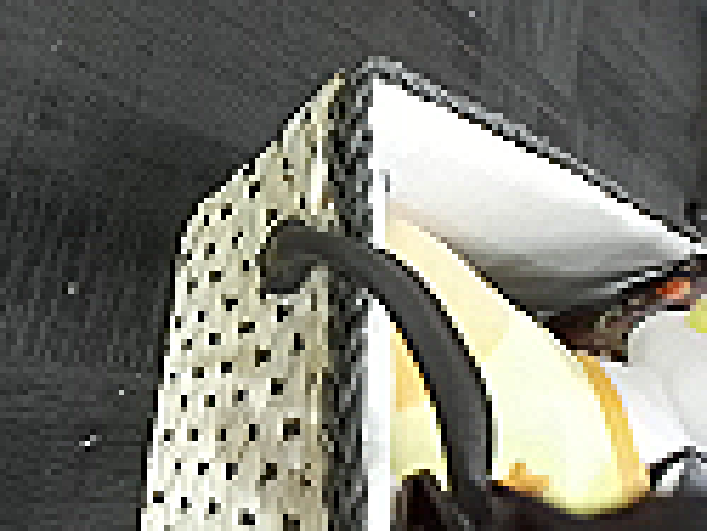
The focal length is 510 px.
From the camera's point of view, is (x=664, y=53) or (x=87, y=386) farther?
(x=664, y=53)

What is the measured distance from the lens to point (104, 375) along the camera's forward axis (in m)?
0.48

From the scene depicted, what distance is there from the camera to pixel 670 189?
4.338ft

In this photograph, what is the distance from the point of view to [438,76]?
0.80 m

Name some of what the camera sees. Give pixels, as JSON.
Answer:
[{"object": "basket", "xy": [251, 381]}, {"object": "dark handle", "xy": [404, 324]}]

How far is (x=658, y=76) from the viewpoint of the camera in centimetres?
130.5

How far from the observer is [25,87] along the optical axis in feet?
1.49

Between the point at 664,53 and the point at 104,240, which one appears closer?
the point at 104,240

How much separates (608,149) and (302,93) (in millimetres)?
791

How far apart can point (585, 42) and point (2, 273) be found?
1131mm

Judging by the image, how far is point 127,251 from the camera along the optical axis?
0.50m

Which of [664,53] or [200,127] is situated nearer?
[200,127]

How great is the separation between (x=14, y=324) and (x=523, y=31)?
0.93 m

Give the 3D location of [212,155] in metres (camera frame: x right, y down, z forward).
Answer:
(-0.156, -0.122, 0.562)

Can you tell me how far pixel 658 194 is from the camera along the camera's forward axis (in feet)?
4.21

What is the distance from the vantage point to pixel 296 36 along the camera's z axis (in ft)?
2.10

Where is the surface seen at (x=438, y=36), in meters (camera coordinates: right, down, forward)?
(0.132, -0.358, 0.801)

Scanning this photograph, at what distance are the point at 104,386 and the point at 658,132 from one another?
1.38m
